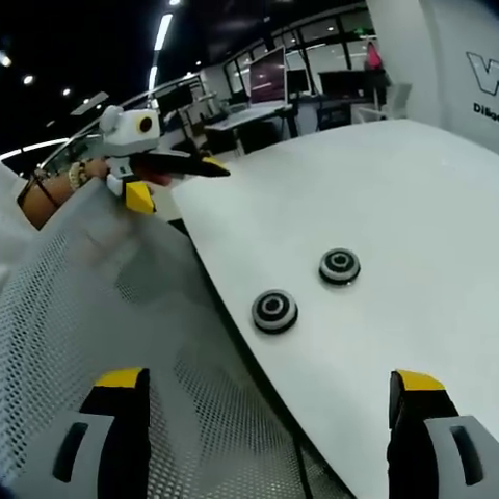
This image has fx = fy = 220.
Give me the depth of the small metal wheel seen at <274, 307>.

20.2 centimetres

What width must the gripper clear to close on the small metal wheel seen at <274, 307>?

4.1 centimetres

